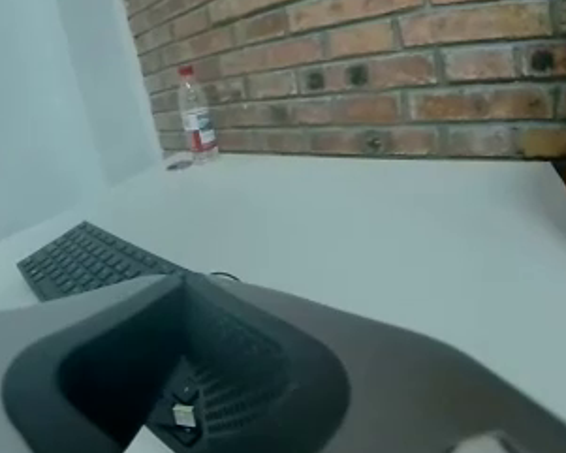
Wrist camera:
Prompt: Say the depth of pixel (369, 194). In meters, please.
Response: approximately 0.417 meters

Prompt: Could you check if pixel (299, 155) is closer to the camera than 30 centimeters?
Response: no

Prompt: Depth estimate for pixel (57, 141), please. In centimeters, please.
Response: approximately 59.7 centimeters

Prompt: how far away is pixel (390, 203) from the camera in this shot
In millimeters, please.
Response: approximately 390 millimeters

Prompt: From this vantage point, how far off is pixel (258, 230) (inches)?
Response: approximately 14.8 inches

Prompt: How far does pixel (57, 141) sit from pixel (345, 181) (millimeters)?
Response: approximately 738 millimeters

